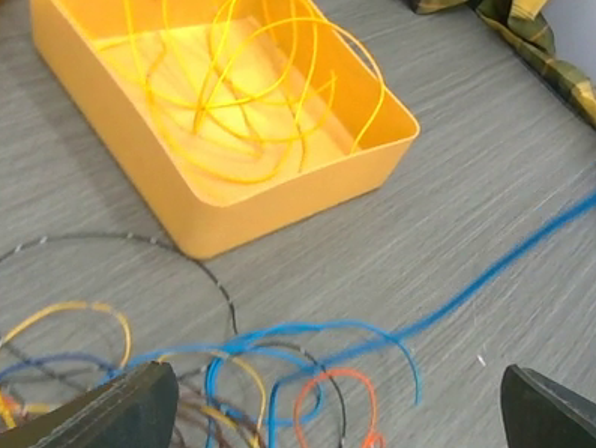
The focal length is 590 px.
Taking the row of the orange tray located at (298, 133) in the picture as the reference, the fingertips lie below it.
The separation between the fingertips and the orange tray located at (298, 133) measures 34 cm.
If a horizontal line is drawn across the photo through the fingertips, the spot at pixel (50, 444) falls below it.
